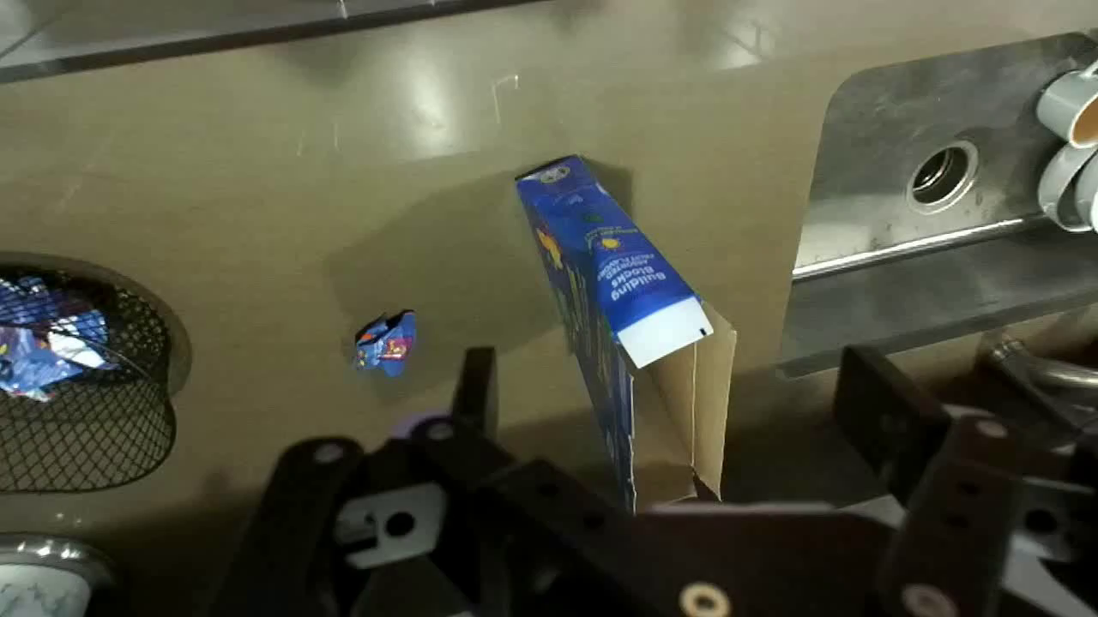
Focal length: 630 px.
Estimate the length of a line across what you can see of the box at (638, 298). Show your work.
Actual size ~ 24.1 cm
Edge pixels: (600, 185), (700, 480)
Apparent size = sqrt((700 - 600)**2 + (480 - 185)**2) = 311 px
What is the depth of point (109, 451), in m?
0.614
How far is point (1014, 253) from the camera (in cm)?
94.2
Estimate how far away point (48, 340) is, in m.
0.482
